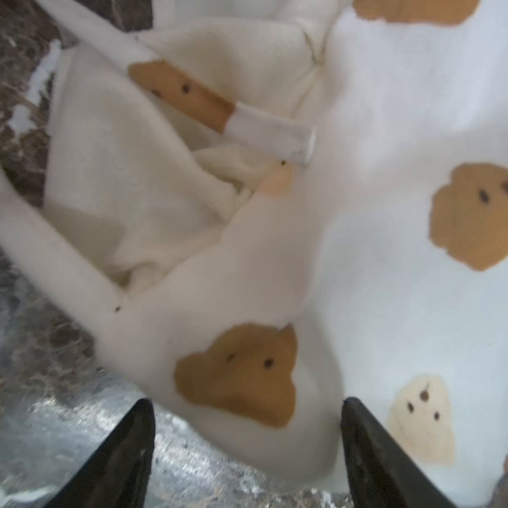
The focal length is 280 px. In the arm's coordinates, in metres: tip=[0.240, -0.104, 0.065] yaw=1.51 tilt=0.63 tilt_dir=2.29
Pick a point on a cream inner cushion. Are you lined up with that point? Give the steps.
Cream inner cushion: pixel (124, 197)
Going straight down, the gripper lands at: (196, 355)
Offset right in the picture ~ -0.034 m
Offset up in the picture ~ 0.069 m
Picture right, in the arm's axes = (cos(yaw), sin(yaw)) = (cos(1.51), sin(1.51)) = (0.061, 0.998)
Picture up, in the arm's axes = (-sin(yaw), cos(yaw)) = (-0.998, 0.061)
Move = offset right * picture right + offset up * picture up = -0.034 * (0.061, 0.998) + 0.069 * (-0.998, 0.061) = (-0.071, -0.030) m
New position = tip + move = (0.240, -0.104) + (-0.071, -0.030) = (0.169, -0.134) m
Distance to move = sqrt((-0.071)**2 + (-0.030)**2) = 0.077 m
Lined up (within 0.02 m)? 0.077 >= 0.02, so no
